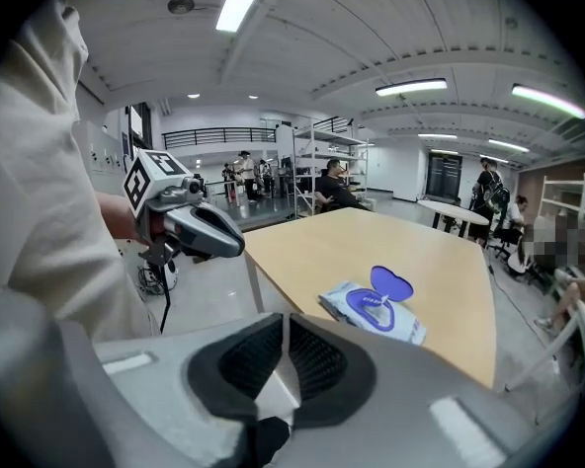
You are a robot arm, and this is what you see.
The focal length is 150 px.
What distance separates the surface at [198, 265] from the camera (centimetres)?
Maybe 188.1 centimetres.

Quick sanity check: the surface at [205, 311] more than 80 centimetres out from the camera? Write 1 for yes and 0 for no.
1

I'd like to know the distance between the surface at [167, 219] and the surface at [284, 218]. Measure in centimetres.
Roughly 311.1 centimetres in a straight line.

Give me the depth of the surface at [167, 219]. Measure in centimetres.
The camera is 15.6 centimetres from the surface at [167, 219].

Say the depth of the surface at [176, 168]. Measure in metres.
I'd estimate 0.180 metres.

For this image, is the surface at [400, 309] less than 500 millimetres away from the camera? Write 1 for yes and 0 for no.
1

